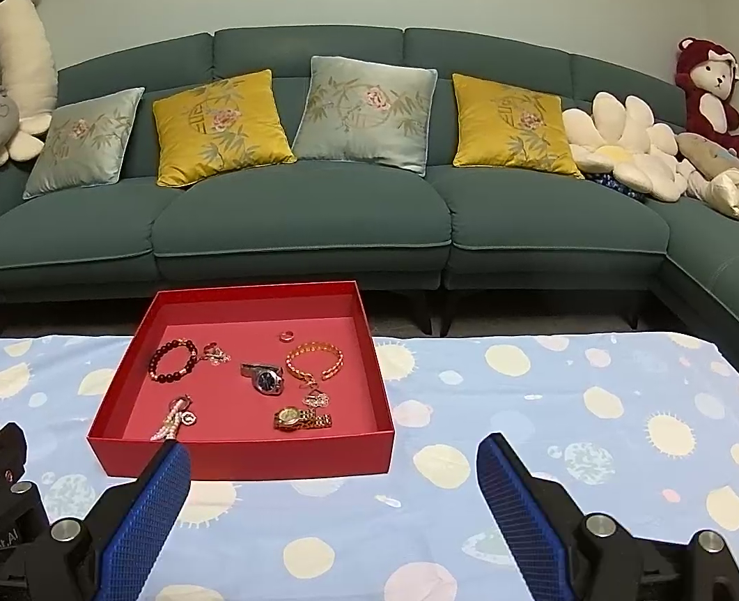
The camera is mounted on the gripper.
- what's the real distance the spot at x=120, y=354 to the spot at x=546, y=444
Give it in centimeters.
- Around 46.3 cm.
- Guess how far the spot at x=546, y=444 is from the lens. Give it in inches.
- Somewhere near 13.7 in.
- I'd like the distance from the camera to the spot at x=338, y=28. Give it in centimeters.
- 136.2 cm or so.
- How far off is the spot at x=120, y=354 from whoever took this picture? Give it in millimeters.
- It's about 436 mm away.
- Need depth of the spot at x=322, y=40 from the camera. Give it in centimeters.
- Approximately 134.8 cm.
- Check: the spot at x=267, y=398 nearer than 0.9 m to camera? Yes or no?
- Yes
